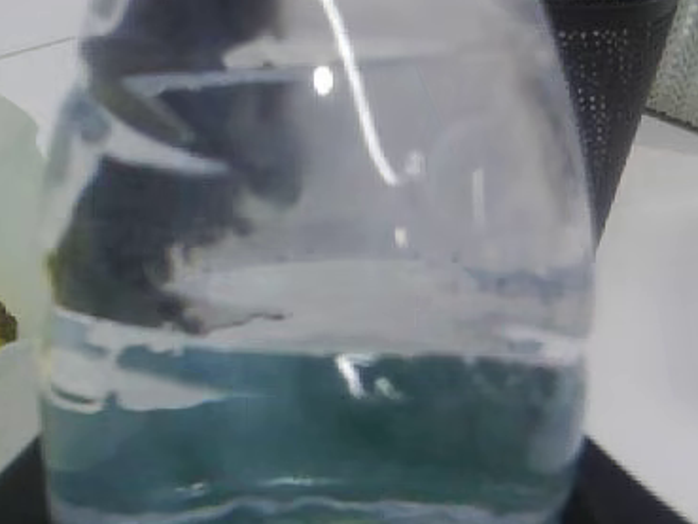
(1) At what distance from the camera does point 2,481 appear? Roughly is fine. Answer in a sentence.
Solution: The depth of point 2,481 is 9 cm.
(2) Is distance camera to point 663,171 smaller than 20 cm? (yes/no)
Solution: No
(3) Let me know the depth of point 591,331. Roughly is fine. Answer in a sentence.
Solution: The range from the camera to point 591,331 is 26 cm.
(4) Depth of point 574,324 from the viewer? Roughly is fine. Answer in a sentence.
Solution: Point 574,324 has a depth from the camera of 27 cm.
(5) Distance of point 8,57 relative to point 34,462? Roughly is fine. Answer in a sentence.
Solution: Point 34,462 and point 8,57 are 30 cm apart.
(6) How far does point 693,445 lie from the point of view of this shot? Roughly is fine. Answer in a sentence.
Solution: Looking through the camera, point 693,445 is about 24 cm away.
